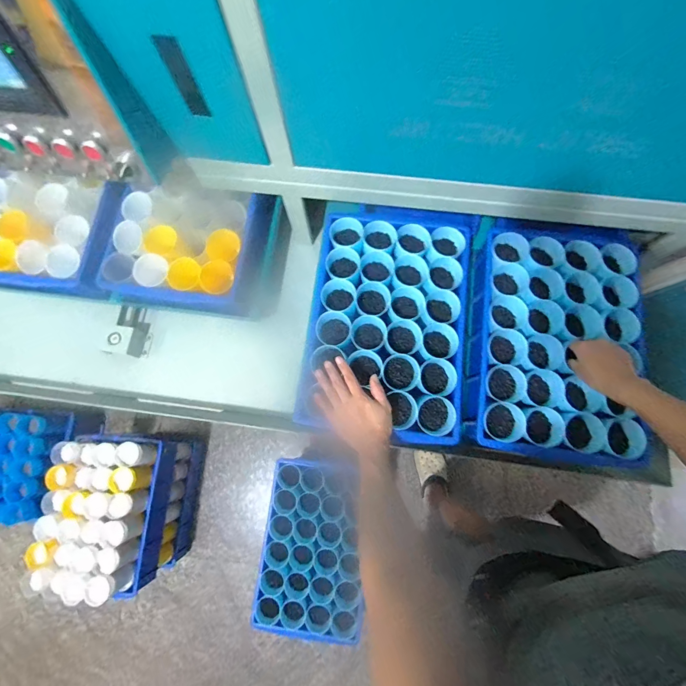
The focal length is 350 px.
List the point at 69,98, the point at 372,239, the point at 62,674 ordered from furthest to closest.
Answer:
the point at 62,674, the point at 372,239, the point at 69,98

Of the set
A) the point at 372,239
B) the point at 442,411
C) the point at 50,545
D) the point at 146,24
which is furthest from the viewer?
the point at 50,545

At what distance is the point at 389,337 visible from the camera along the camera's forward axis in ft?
2.126

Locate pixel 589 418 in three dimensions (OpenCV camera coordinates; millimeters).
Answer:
(416, 128, 586)

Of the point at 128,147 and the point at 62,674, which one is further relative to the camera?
the point at 62,674

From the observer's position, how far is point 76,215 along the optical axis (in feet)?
2.266

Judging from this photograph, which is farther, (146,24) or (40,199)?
(40,199)

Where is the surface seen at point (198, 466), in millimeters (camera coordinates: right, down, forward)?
(-500, 427, 1198)

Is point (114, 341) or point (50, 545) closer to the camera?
point (114, 341)

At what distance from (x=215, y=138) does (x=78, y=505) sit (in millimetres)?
921

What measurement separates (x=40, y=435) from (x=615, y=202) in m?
1.498

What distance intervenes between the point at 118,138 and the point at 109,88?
0.067 m

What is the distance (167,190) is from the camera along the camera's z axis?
0.685m

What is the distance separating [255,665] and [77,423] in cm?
96.9

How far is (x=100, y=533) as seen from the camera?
34.01 inches

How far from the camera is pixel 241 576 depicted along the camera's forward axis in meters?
1.148

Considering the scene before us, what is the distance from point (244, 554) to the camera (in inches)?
45.68

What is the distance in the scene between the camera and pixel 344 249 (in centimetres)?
65.7

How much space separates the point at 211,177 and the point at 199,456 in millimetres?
944

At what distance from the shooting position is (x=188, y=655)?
1118 millimetres

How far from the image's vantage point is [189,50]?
0.421 metres

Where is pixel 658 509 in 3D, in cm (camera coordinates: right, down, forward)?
(108.7, 57.3, 119.8)

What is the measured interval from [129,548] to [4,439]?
0.513m
